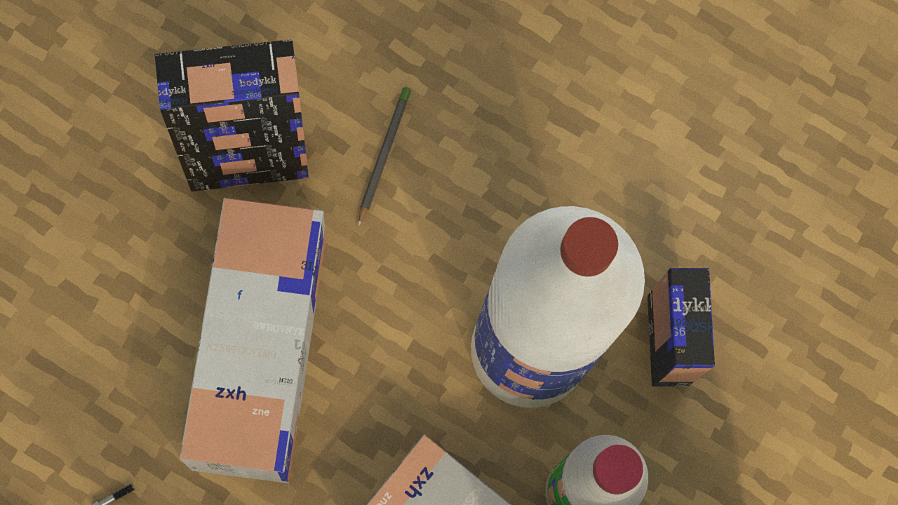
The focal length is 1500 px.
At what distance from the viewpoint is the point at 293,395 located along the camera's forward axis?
102.3cm

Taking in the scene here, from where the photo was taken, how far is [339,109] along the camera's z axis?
1157 mm

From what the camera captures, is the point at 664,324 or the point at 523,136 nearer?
the point at 664,324

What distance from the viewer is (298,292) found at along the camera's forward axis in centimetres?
104.1

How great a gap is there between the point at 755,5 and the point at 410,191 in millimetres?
319

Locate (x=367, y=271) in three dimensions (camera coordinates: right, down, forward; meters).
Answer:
(-0.062, 0.014, 1.126)

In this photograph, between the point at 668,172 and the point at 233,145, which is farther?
the point at 668,172

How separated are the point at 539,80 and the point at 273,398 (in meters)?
0.34

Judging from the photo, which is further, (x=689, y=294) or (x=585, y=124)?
(x=585, y=124)

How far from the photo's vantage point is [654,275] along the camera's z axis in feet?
3.73

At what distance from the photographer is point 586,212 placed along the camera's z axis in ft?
2.92

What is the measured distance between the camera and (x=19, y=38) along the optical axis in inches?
45.54

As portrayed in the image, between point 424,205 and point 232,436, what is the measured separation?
9.53 inches

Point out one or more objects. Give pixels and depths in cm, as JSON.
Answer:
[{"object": "pencil", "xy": [384, 153], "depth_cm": 114.3}, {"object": "bottle", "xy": [555, 304], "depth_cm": 85.7}]

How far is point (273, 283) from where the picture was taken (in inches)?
41.01

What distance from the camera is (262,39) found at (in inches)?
45.98

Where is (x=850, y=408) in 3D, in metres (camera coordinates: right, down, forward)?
(0.301, 0.117, 1.121)

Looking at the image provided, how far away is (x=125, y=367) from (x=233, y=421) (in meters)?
0.13
